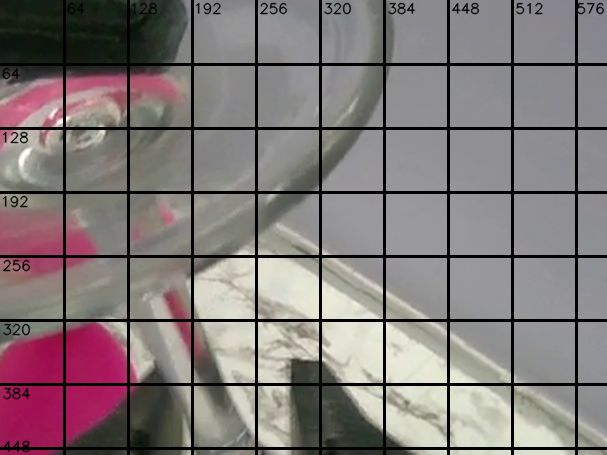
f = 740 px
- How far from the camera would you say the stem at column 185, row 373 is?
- around 12.4 centimetres
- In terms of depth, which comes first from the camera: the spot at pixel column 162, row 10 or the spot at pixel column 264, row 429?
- the spot at pixel column 162, row 10
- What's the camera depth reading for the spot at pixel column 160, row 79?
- around 9.0 centimetres
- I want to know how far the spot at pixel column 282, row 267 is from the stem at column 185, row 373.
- around 67.1 centimetres
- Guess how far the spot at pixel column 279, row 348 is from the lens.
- around 69.7 centimetres
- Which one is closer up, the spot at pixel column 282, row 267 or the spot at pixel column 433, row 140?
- the spot at pixel column 433, row 140
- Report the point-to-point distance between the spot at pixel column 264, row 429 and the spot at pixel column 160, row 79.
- around 56.1 centimetres
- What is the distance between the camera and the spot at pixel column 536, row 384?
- around 70.5 centimetres
